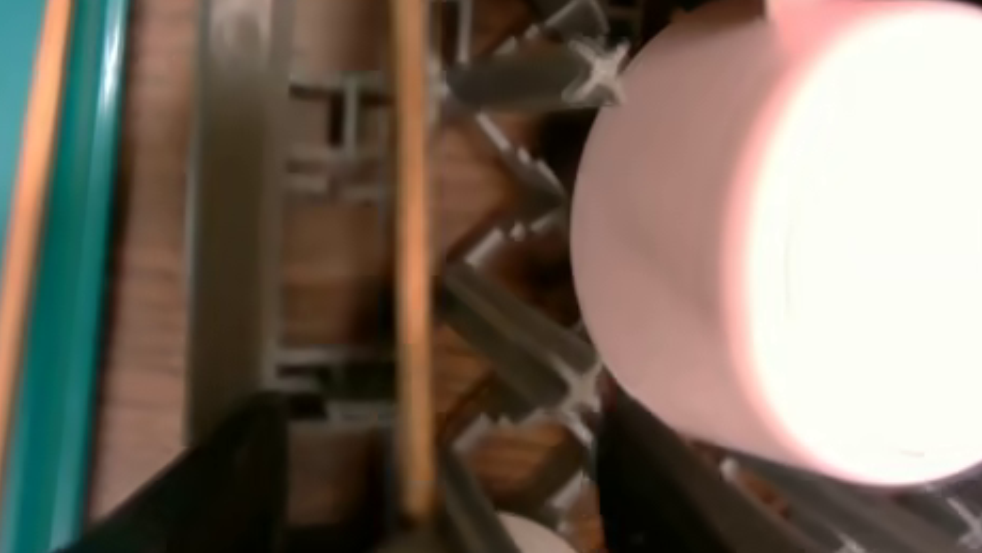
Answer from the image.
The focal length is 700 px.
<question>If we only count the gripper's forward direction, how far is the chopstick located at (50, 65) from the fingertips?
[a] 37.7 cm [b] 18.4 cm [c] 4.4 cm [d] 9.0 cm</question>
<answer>[d] 9.0 cm</answer>
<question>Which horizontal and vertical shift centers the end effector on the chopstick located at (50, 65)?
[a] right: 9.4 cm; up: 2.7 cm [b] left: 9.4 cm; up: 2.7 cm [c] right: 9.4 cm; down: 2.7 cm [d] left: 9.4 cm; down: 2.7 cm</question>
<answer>[b] left: 9.4 cm; up: 2.7 cm</answer>
